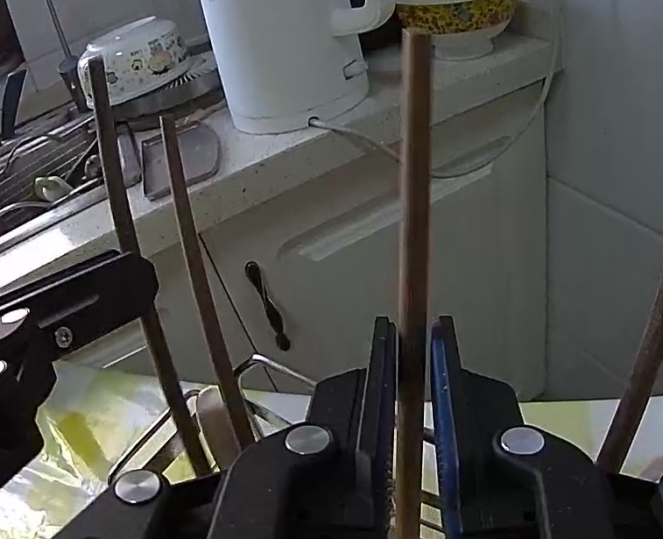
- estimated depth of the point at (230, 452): 19.0 centimeters.
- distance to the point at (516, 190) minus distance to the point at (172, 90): 9.4 centimeters.
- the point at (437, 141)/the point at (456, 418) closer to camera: The point at (456, 418).
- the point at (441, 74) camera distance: 54.5 centimeters.
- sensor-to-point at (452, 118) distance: 56.0 centimeters.
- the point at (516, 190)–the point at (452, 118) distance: 18.0 centimeters.
